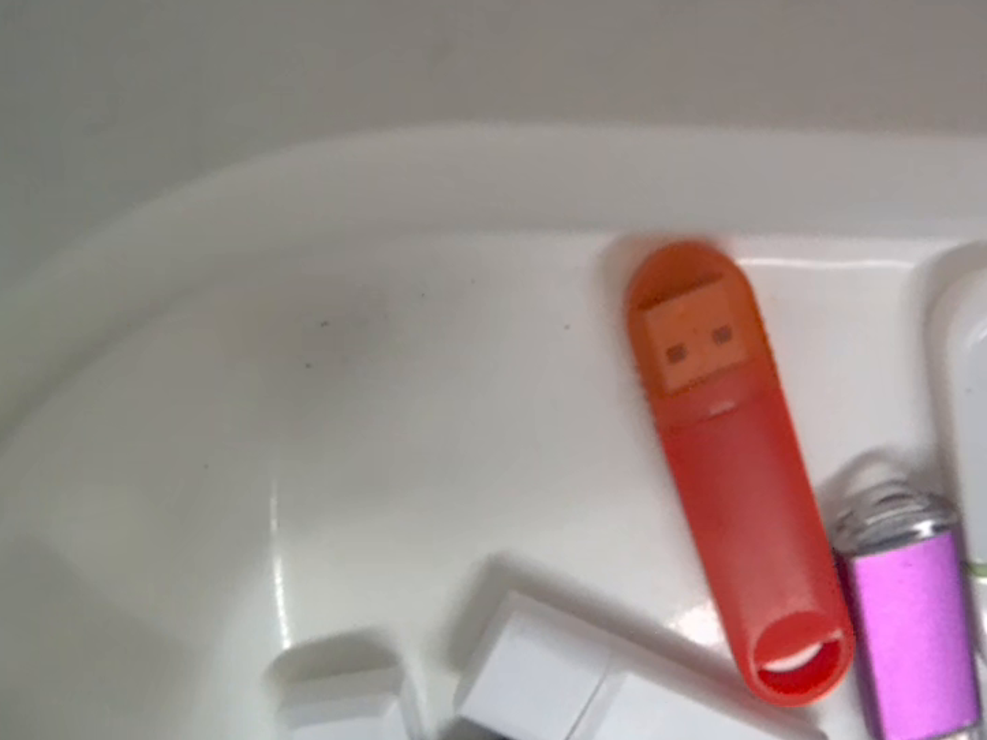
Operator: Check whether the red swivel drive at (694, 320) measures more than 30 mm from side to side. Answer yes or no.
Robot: no
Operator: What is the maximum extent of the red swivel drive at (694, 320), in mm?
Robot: I make the red swivel drive at (694, 320) about 66 mm.
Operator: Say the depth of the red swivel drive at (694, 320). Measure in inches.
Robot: Estimated at 4.5 in.
